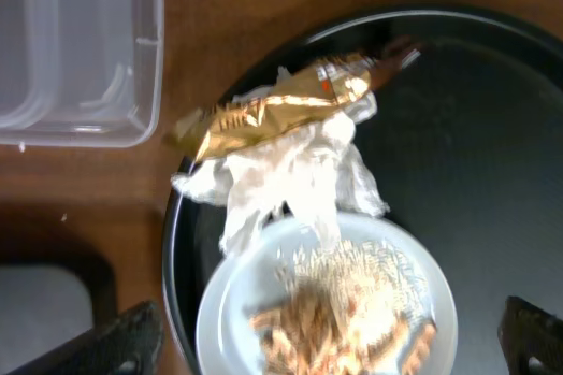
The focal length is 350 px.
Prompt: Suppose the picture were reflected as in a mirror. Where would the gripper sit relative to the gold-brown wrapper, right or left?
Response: left

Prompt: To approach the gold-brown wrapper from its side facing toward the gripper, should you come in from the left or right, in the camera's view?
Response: right

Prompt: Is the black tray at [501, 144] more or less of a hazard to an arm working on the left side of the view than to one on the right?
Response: less

